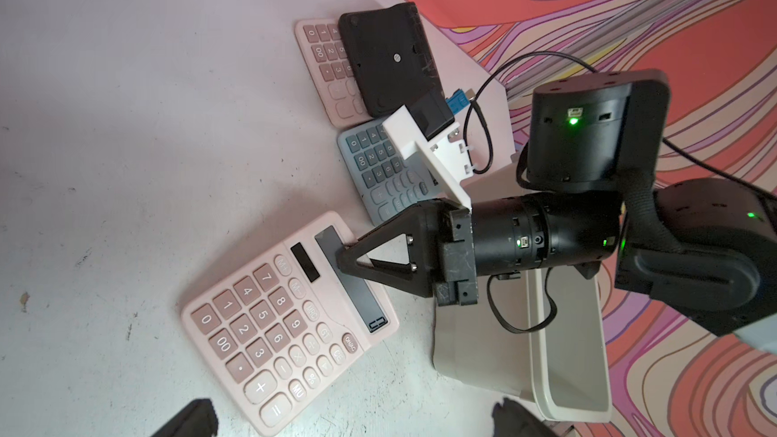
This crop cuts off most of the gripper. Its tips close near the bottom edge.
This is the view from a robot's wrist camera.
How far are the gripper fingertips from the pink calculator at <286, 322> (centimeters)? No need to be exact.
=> 16 cm
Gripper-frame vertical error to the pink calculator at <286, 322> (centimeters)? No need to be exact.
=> down: 7 cm
